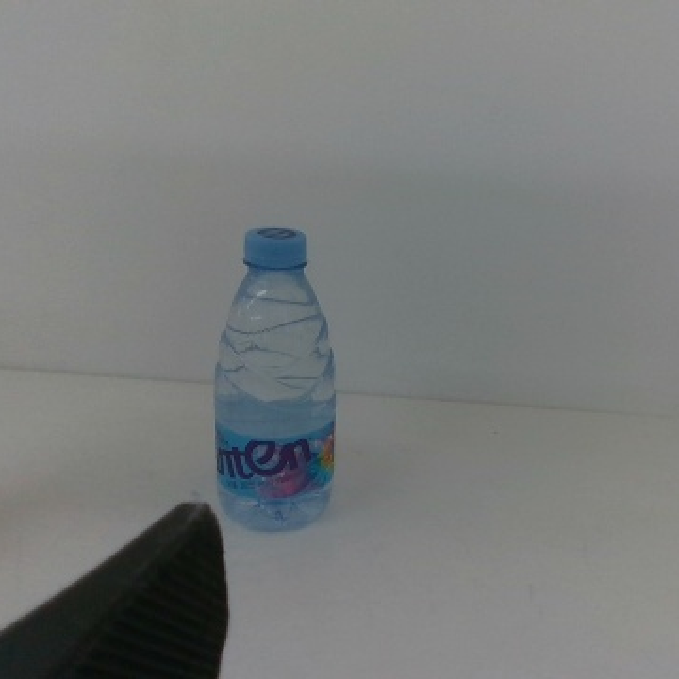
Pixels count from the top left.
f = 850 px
Tell me the width of the bottle at x=276, y=397 in the real world.

Roughly 6.1 cm

What is the length of the bottle at x=276, y=397 at its widest or tallest, whichever is longer?

Roughly 16.4 cm

